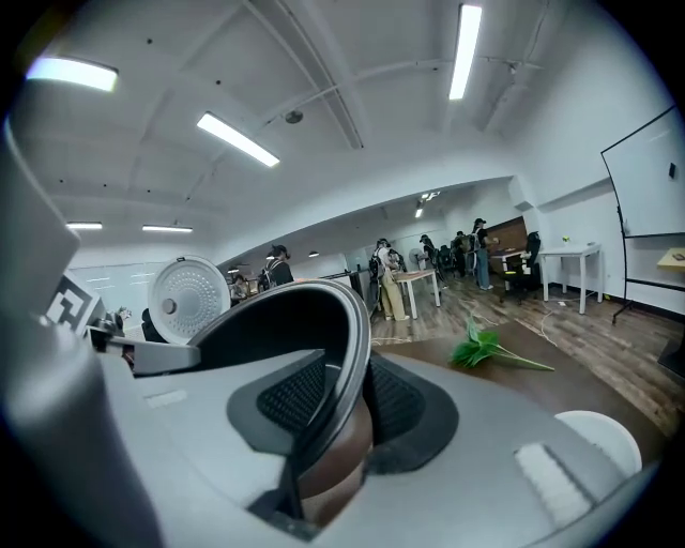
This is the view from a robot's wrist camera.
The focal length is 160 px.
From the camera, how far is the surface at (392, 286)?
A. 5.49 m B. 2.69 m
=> B
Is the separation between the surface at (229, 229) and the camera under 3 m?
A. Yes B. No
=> B
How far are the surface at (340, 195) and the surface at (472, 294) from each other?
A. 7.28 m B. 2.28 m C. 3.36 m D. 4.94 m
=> C
